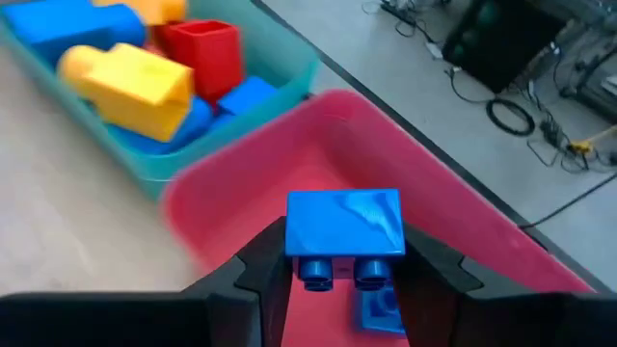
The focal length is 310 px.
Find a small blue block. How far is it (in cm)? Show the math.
Pixel: (343, 230)
Endpoints: (285, 243), (403, 239)
Size in the image = √((403 - 285)² + (243 - 239)²) = 118 px
Actual size ≈ 3.0 cm
Distance = focal length · actual size / size in the image = 310 · 3.0 / 118 = 7.9 cm
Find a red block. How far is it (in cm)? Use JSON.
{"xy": [202, 44], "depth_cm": 18.2}
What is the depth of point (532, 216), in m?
1.423
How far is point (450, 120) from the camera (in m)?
1.673
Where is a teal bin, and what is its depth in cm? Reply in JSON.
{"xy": [281, 59], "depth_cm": 20.9}
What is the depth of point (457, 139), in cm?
159.8
